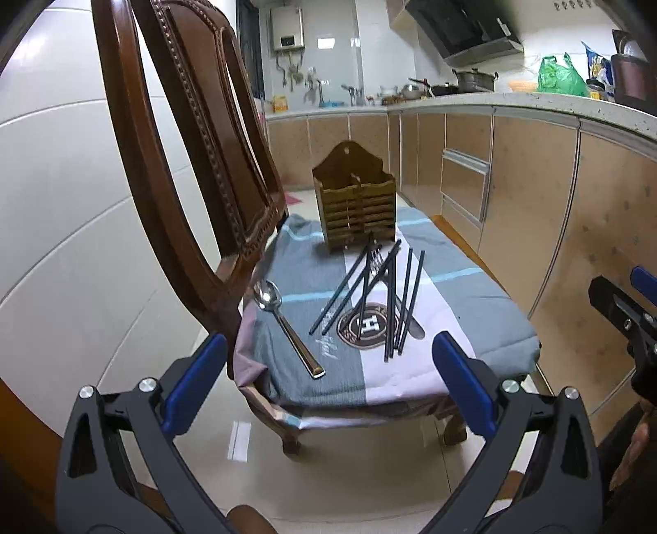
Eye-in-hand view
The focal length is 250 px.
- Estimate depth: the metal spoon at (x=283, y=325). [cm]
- 33 centimeters.
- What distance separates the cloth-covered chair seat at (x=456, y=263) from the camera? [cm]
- 40 centimeters.
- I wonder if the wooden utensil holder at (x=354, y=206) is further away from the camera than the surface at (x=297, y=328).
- Yes.
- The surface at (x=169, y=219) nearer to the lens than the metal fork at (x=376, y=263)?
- Yes.
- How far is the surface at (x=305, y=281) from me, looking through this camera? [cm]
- 42 centimeters.
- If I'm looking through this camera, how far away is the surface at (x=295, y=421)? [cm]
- 23 centimeters.
